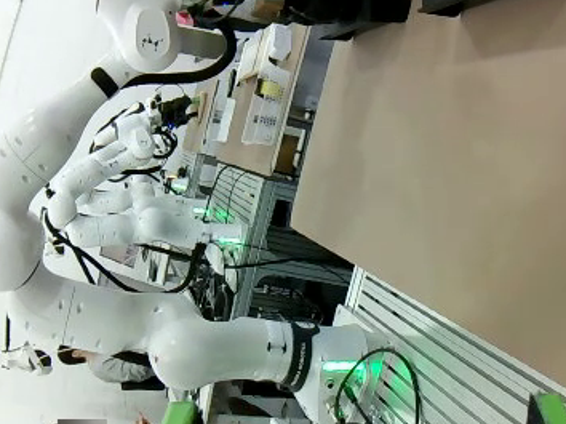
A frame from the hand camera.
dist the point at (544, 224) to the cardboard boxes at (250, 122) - 178cm
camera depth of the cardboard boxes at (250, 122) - 220cm
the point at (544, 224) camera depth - 49cm
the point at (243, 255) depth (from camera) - 213cm
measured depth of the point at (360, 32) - 103cm
